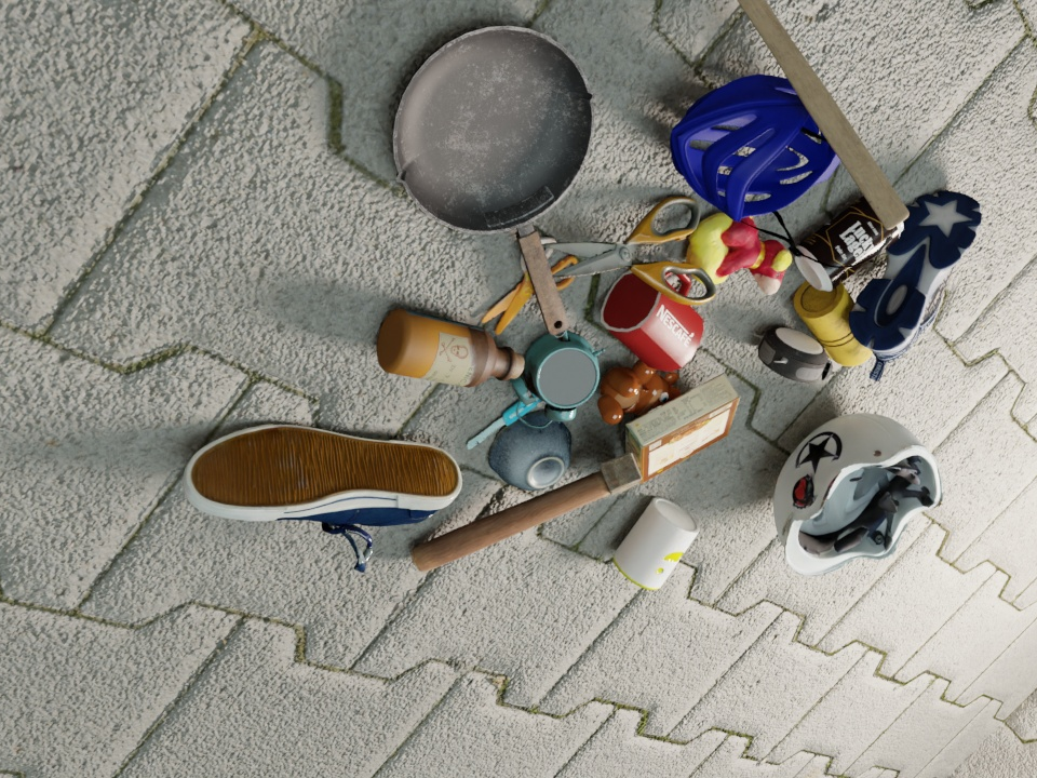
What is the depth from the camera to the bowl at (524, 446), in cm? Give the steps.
Opposite edges: (488, 451), (571, 451)
True span across the line of sight ≈ 10.2 cm
Span in pixels = 571 − 488 = 83 px
Focal length ≈ 990 px
Distance = focal length × true span ÷ span in pixels = 990 × 10.2 ÷ 83 = 121.7 cm
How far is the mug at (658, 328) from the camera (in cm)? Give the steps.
Opposite edges: (603, 299), (696, 351)
True span across the line of sight ≈ 12.5 cm
Span in pixels = √((696 − 603)² + (351 − 299)²) = 107 px
Distance = focal length × true span ÷ span in pixels = 990 × 12.5 ÷ 107 = 115.7 cm
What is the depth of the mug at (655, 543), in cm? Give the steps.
Opposite edges: (681, 507), (630, 581)
True span across the line of sight ≈ 12.7 cm
Span in pixels = √((681 − 630)² + (581 − 507)²) = 90 px
Distance = focal length × true span ÷ span in pixels = 990 × 12.7 ÷ 90 = 139.7 cm
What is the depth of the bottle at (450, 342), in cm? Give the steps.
Opposite edges: (377, 334), (522, 372)
True span across the line of sight ≈ 16.0 cm
Span in pixels = √((522 − 377)² + (372 − 334)²) = 150 px
Distance = focal length × true span ÷ span in pixels = 990 × 16.0 ÷ 150 = 105.6 cm
